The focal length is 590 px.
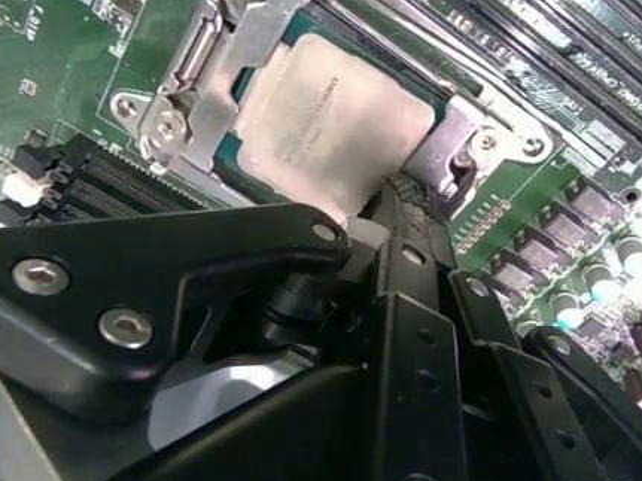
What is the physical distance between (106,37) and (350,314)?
3.92 inches

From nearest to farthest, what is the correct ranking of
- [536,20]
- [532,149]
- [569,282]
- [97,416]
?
[97,416], [536,20], [532,149], [569,282]

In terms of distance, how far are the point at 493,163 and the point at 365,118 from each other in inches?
1.41

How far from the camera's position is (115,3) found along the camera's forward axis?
0.148m

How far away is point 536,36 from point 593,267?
7.2 cm

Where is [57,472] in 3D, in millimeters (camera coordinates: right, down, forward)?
(-27, 24, 63)

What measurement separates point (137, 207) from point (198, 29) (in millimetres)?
60

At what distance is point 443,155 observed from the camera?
152mm

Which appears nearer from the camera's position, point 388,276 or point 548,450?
point 548,450

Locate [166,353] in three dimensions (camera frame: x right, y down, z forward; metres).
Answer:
(-0.018, 0.013, 0.072)

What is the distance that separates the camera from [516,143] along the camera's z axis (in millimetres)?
150

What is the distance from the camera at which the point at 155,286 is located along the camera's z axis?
8.0cm

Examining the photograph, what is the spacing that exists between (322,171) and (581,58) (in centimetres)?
7.0

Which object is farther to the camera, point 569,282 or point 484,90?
point 569,282

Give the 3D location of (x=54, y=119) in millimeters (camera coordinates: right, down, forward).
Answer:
(-74, -34, 170)

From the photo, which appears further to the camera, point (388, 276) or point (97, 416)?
point (388, 276)

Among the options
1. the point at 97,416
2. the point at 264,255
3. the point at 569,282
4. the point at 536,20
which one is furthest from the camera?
the point at 569,282

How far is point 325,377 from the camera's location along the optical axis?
8.4 centimetres

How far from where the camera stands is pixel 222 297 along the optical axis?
0.312 feet

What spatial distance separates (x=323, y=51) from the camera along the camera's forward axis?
0.460 feet

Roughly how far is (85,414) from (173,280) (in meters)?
0.021

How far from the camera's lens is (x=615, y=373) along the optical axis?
7.59 inches

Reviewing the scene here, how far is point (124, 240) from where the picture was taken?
8.5cm
